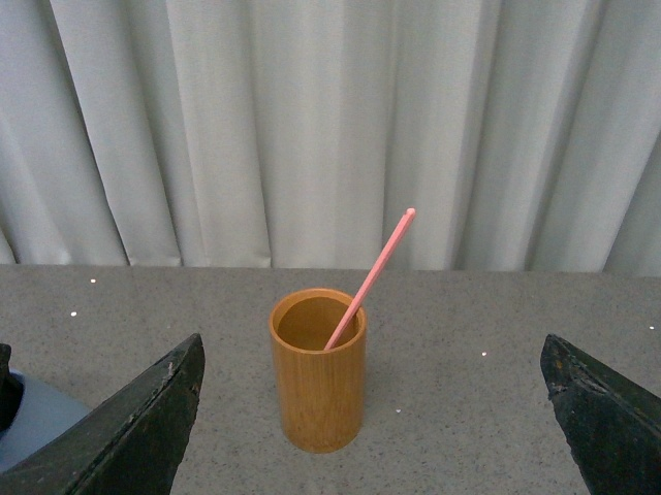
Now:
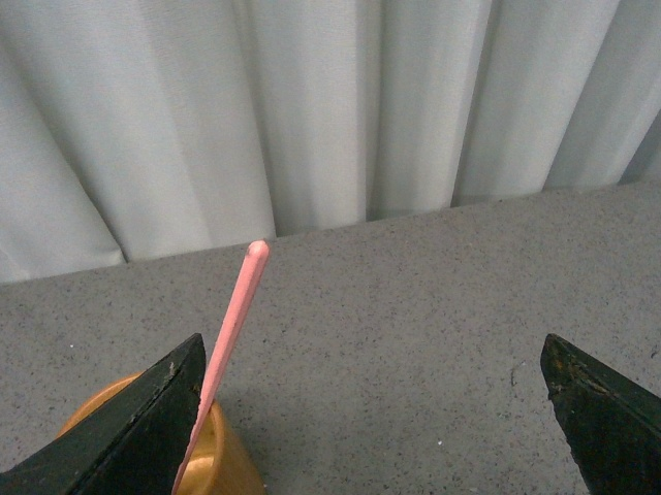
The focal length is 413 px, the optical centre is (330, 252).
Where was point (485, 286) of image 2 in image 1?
[541, 324]
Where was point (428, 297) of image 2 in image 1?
[493, 323]
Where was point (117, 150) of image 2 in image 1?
[293, 187]
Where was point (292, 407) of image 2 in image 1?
[384, 369]
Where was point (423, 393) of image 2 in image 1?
[482, 379]
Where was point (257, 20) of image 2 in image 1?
[399, 120]
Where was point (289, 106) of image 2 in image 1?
[409, 176]
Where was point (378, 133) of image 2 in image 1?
[468, 206]
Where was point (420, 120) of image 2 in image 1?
[502, 199]
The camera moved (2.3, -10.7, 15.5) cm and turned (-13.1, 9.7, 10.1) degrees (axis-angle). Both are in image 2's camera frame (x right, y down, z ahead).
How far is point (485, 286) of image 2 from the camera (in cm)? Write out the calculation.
Match in image 1: (541, 324)
Lens distortion: small
With the camera's turn undone = (541, 324) rotated by (13.1, -9.7, -10.1) degrees = (459, 198)
Parallax in y = 198 - 286 = -88 px
Pixels from centre = 198 - 252 = -54 px
Depth = (focal length · move down - pixels from centre · move ahead) / parallax = (413 · (-10.7) - (-54) · 15.5) / (-88) = (-4419.1 - (-837)) / (-88) = -3582.1 / (-88) = 40.7 cm
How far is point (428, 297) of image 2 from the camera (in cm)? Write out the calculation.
Match in image 1: (493, 323)
Lens distortion: small
With the camera's turn undone = (493, 323) rotated by (13.1, -9.7, -10.1) degrees = (417, 205)
Parallax in y = 205 - 297 = -92 px
Pixels from centre = 205 - 252 = -47 px
Depth = (focal length · move down - pixels from centre · move ahead) / parallax = (413 · (-10.7) - (-47) · 15.5) / (-92) = (-4419.1 - (-728.5)) / (-92) = -3690.6 / (-92) = 40.1 cm
